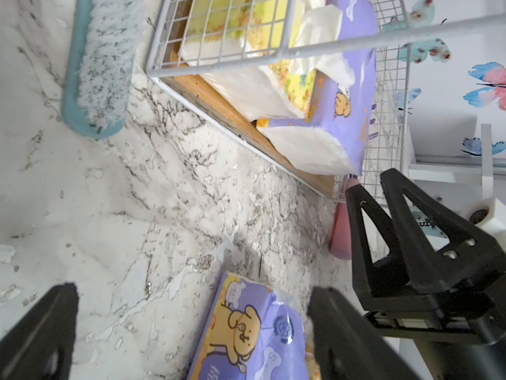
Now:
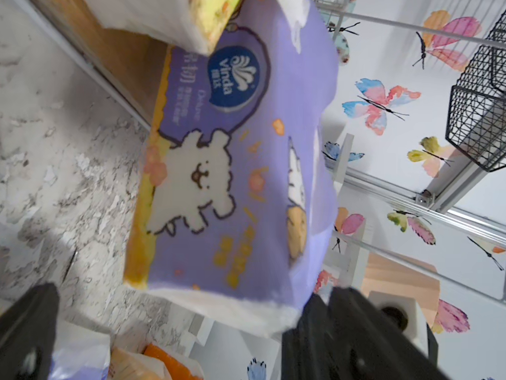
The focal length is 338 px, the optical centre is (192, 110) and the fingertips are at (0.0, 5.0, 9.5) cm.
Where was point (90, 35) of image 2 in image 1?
[244, 127]
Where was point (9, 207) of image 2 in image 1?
[226, 225]
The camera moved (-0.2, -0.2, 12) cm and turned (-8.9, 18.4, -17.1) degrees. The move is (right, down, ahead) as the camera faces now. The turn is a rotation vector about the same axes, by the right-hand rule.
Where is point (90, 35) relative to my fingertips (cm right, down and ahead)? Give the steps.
Match in image 1: (244, 127)
Lens distortion: small, but non-square pixels can throw off triangulation
Estimated depth ≈ 12.5 cm
Right of the camera ≈ -3.8 cm
Down from the camera ≈ -2.6 cm
Offset = (right, down, depth) - fingertips = (-3.8, -2.6, 12.5) - (0.0, 5.0, 9.5) = (-3.8, -7.6, 3.0) cm
Between the fingers? no
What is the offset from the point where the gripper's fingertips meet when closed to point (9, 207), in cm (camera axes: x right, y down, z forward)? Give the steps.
Match in image 1: (226, 225)
Lens distortion: small, but non-square pixels can throw off triangulation
Estimated depth ≈ 13.1 cm
Right of the camera ≈ -7.1 cm
Down from the camera ≈ 3.5 cm
Offset = (right, down, depth) - fingertips = (-7.1, 3.5, 13.1) - (0.0, 5.0, 9.5) = (-7.1, -1.5, 3.6) cm
Between the fingers? no
